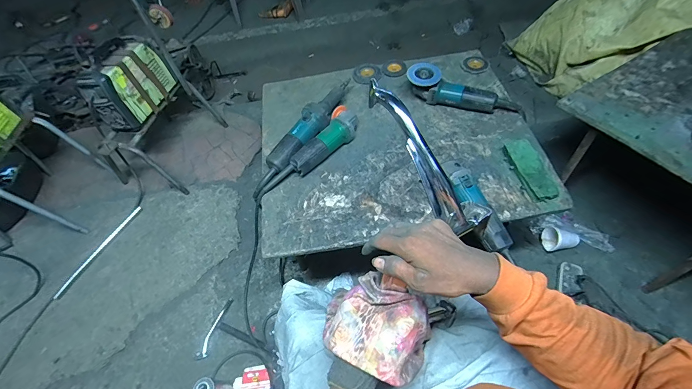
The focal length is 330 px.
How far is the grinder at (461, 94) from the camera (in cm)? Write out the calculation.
Edges: (415, 63), (520, 112)
Actual size ≈ 34.7 cm
Size in pixels = √((520 − 415)² + (112 − 63)²) = 116 px
Distance = focal length × actual size ÷ size in pixels = 330 × 34.7 ÷ 116 = 98.7 cm
